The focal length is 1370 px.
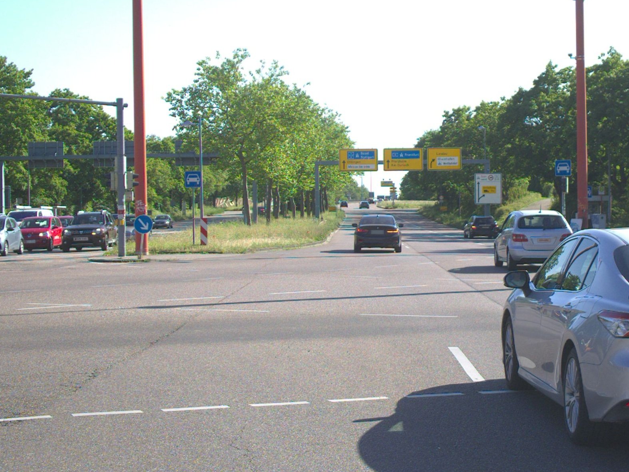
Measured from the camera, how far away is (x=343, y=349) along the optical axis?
50.6 ft

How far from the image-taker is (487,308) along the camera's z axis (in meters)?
21.4

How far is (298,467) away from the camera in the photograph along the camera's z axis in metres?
8.49

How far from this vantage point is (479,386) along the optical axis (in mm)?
12225

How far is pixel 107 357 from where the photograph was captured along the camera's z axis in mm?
14649

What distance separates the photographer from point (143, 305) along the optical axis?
2211 cm

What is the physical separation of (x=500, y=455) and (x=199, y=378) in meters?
4.51

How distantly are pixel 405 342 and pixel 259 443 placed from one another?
6805 millimetres

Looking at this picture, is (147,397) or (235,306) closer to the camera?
(147,397)

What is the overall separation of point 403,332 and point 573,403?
26.3 ft

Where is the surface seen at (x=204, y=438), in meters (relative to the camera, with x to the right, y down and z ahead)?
(-0.78, 1.42, 9.69)

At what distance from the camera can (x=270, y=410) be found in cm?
1093

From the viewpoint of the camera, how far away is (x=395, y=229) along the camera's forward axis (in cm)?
5091

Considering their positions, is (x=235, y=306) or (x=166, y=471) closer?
(x=166, y=471)

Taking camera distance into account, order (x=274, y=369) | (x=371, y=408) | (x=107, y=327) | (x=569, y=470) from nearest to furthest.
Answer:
(x=569, y=470)
(x=371, y=408)
(x=274, y=369)
(x=107, y=327)

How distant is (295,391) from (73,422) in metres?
2.36

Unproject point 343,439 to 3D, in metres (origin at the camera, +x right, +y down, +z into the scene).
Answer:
(0.20, 1.41, 9.55)

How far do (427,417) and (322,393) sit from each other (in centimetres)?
164

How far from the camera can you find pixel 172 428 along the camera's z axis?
398 inches

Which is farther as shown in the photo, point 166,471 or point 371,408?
point 371,408

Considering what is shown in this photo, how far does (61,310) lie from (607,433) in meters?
13.8

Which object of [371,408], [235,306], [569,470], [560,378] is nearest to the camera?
[569,470]

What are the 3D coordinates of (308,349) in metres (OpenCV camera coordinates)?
(-0.07, 1.27, 15.51)
